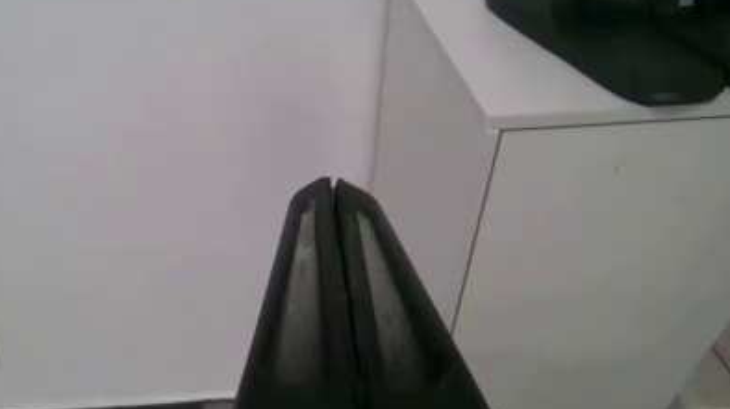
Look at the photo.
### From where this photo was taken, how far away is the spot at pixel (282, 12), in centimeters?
around 60.9 centimeters

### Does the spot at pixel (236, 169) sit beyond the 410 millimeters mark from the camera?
yep

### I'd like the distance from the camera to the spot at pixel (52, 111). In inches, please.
around 24.5 inches

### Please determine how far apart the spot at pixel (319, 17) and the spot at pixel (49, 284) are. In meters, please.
around 0.498 meters

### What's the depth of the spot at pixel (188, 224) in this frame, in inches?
around 29.5 inches

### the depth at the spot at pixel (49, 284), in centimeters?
around 76.8 centimeters

